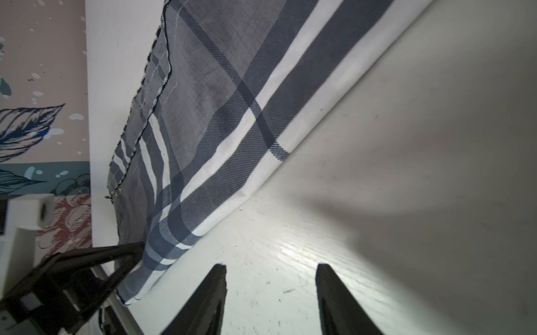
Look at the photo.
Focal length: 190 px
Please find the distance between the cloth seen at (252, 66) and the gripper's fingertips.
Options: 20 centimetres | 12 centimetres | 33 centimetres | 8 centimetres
12 centimetres
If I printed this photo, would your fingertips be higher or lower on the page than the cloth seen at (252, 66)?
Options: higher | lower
lower
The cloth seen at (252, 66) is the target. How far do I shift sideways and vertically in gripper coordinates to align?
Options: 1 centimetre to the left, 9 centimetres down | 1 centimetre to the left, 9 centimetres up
1 centimetre to the left, 9 centimetres up
